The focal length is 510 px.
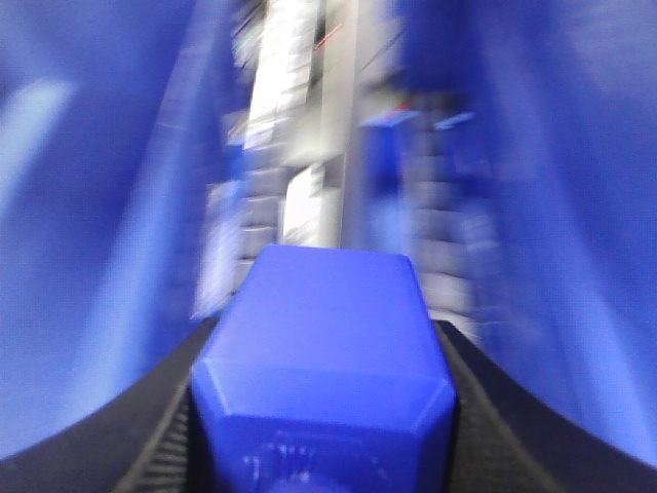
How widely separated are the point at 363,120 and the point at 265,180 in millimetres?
113

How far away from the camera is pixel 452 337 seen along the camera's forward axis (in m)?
0.11

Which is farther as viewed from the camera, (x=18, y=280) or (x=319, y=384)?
(x=18, y=280)

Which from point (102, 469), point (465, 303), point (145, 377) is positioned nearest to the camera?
point (102, 469)

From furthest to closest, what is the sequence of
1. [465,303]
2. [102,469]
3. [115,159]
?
1. [115,159]
2. [465,303]
3. [102,469]

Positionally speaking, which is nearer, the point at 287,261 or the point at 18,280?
the point at 287,261

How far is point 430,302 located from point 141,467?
34.7 cm

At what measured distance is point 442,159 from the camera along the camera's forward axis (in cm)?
51.9

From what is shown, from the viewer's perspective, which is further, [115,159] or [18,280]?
[115,159]

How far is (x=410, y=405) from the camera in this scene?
0.08 meters

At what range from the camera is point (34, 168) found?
493 millimetres

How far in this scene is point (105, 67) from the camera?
551 mm

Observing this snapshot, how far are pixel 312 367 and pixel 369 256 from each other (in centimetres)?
4.8

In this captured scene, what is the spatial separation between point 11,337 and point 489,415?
0.42 metres

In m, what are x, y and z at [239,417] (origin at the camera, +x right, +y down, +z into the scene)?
(-0.014, 0.029, 0.078)

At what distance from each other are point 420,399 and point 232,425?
30mm

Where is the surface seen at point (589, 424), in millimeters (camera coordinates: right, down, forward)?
(127, 95, 251)

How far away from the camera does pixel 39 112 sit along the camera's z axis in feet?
1.76

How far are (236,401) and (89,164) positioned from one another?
19.63 inches

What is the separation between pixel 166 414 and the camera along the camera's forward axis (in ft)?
0.25

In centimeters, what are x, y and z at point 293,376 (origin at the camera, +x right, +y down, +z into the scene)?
(-0.6, 2.4, 8.3)

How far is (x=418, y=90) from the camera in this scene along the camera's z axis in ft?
1.92

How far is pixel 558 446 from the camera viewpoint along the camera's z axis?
0.07 meters
